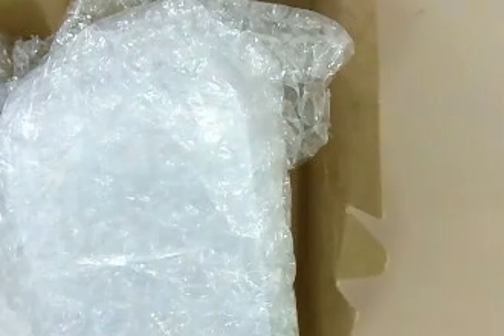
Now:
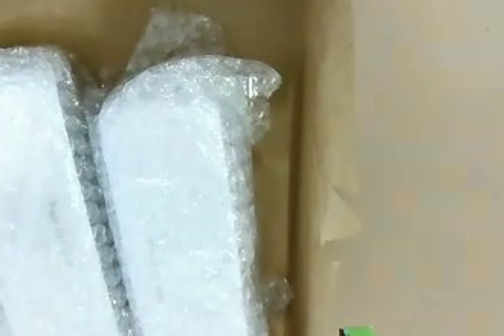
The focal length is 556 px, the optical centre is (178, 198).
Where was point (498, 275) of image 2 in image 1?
out of view
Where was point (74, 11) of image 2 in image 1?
out of view
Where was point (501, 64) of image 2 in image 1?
out of view
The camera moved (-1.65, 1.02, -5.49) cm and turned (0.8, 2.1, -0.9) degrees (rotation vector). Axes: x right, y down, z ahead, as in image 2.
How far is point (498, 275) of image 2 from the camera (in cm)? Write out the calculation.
Same point in image 1: out of view, so can't triangulate
Estimated depth ≈ 30.4 cm
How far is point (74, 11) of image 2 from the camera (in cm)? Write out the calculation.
Same point in image 1: out of view, so can't triangulate
Estimated depth ≈ 26.1 cm
